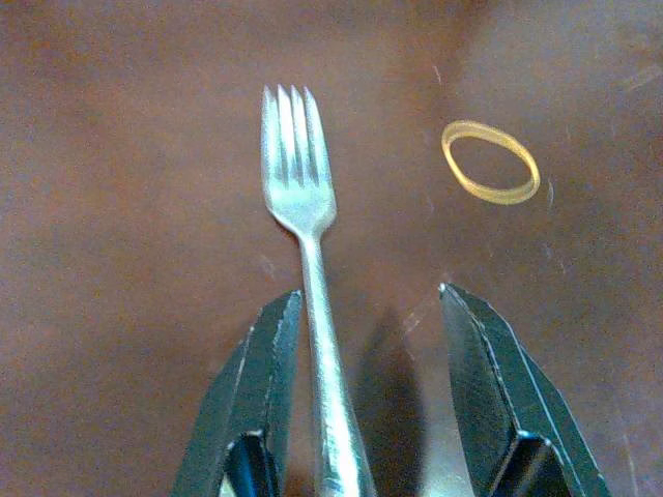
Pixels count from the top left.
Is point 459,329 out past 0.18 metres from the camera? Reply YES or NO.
NO
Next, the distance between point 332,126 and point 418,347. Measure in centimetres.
8.8
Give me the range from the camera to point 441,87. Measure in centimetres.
18.2
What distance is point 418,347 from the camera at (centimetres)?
12.3
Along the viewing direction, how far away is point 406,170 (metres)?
0.157
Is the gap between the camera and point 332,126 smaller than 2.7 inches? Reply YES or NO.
NO
